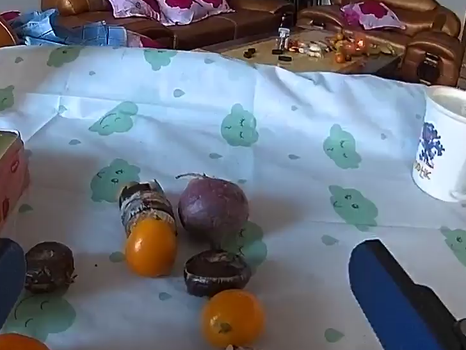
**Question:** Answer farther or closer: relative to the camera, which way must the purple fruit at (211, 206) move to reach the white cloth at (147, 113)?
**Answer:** farther

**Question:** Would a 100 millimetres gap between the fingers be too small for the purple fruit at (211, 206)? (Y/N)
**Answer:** N

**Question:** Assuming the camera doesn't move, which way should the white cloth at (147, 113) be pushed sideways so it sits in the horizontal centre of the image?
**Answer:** right

